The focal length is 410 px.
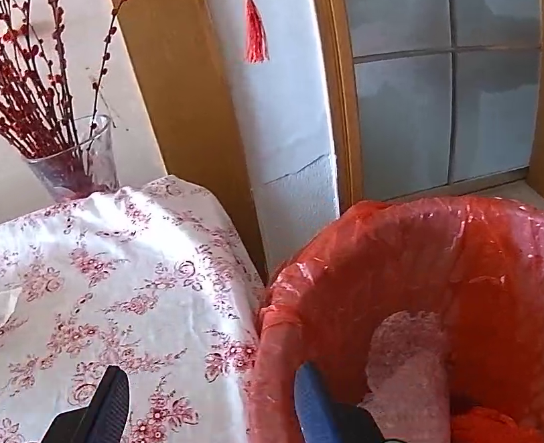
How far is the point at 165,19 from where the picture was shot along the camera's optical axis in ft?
2.136

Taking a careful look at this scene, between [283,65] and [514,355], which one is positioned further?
[283,65]

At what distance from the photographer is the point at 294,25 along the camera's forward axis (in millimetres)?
730

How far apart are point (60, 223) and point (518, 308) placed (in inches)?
16.37

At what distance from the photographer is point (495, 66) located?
3.888 feet

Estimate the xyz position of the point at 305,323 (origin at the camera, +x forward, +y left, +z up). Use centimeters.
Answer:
(22.9, -1.9, -5.7)

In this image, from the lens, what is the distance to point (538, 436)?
282 mm

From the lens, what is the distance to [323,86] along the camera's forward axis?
811 millimetres

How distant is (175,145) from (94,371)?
61.5 cm

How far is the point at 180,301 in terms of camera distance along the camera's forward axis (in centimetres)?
27.1

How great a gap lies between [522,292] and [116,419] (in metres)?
0.311

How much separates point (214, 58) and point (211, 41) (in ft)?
0.107

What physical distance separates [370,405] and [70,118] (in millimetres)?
472

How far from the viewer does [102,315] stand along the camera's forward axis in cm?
26.8

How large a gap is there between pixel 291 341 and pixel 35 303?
0.210 metres

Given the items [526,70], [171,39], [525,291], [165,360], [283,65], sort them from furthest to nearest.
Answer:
[526,70], [283,65], [171,39], [525,291], [165,360]

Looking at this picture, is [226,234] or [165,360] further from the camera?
[226,234]

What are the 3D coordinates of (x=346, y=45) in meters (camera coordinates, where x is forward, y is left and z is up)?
(0.758, -0.155, 0.346)

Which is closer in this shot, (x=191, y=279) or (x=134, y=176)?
(x=191, y=279)

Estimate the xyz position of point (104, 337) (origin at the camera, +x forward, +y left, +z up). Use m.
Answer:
(0.251, 0.110, -0.076)

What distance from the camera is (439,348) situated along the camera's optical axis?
1.107 feet

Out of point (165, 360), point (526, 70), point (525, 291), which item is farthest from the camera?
point (526, 70)

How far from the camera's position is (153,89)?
0.716 metres
